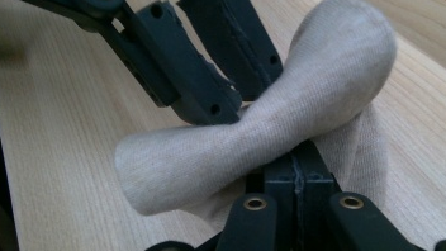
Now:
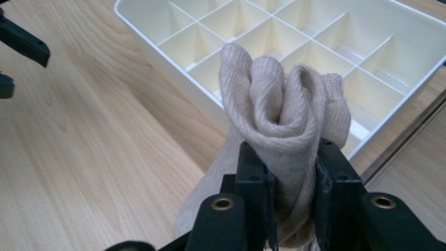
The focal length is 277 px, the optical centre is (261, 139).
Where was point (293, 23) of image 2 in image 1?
out of view
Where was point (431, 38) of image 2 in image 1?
out of view
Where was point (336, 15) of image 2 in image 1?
out of view
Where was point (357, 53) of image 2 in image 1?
out of view
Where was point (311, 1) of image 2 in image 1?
out of view
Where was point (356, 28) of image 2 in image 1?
out of view
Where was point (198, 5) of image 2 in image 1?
out of view
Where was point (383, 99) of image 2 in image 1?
out of view
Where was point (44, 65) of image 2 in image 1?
out of view
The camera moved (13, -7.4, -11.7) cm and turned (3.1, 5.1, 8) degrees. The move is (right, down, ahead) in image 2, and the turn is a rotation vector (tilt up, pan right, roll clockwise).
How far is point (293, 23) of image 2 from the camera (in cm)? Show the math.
Match in image 1: out of view, so can't triangulate
Depth by eye ≈ 34.2 cm
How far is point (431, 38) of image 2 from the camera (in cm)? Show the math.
Match in image 1: out of view, so can't triangulate
Depth by eye ≈ 25.4 cm
